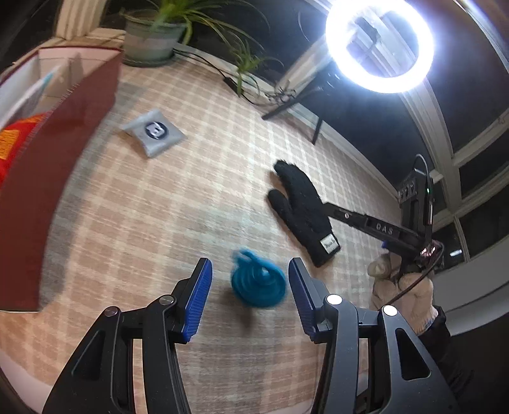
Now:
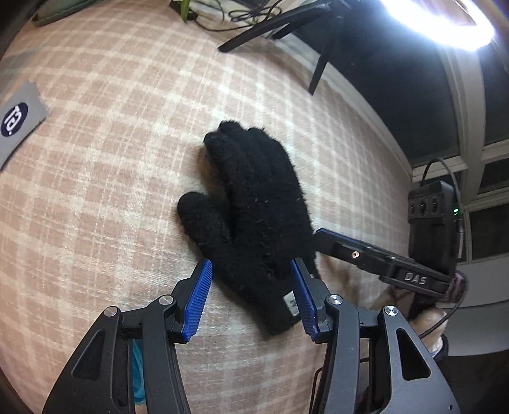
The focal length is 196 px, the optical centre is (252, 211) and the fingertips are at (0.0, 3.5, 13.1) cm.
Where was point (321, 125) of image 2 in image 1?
[322, 163]
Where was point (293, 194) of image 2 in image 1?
[315, 195]
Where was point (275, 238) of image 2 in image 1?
[310, 213]
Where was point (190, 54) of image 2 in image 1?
[250, 121]
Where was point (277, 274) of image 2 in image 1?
[314, 230]
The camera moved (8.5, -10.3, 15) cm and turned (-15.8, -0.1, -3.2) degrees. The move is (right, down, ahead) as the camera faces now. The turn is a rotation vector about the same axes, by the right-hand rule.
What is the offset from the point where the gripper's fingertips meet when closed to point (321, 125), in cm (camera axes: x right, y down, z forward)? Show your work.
Same point in image 1: (322, 163)
Lens distortion: too large to triangulate
Estimated depth ≈ 27.7 cm
Right of the camera ≈ 11.1 cm
Down from the camera ≈ -13.7 cm
From the fingertips = (right, down, depth) − fingertips = (11.1, -13.7, 27.7) − (0.0, 3.5, 13.1) = (11.1, -17.2, 14.6) cm
Between the fingers? no
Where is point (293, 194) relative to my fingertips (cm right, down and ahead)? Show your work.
Same point in image 1: (315, 195)
Lens distortion: small
With the camera's turn undone = (315, 195) rotated by (15.8, 0.1, 3.2) degrees = (322, 142)
Shift in y = 142 − 194 = -52 px
Pixels from centre = 142 − 211 = -69 px
Depth = (focal length × move down − pixels from centre × move ahead) / shift = (196 × (-10.3) − (-69) × 15) / (-52) = (-2018.8 − (-1035)) / (-52) = -983.8 / (-52) = 18.9 cm
Right of the camera = (x − centre x) × depth / focal length = (293 − 252) × 18.9 / 196 = 4.0 cm
Down from the camera = (y − centre y) × depth / focal length = (194 − 211) × 18.9 / 196 = -1.6 cm
From the fingertips = (right, down, depth) − fingertips = (4.0, -1.6, 18.9) − (0.0, 3.5, 13.1) = (4.0, -5.1, 5.8) cm
Between the fingers? no
